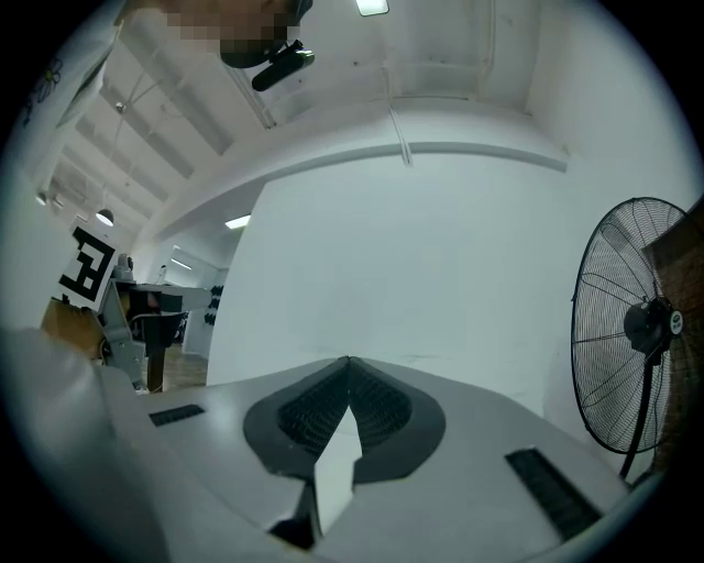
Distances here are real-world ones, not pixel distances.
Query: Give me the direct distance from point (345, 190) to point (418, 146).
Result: 49.2 centimeters
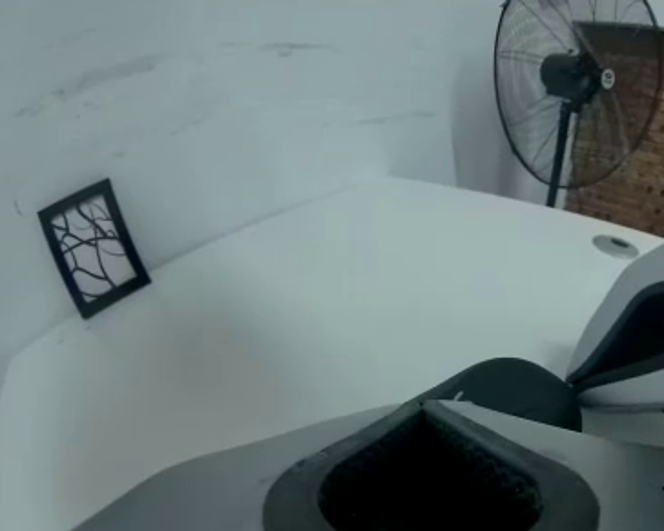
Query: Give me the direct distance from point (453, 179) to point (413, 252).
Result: 60.3 centimeters
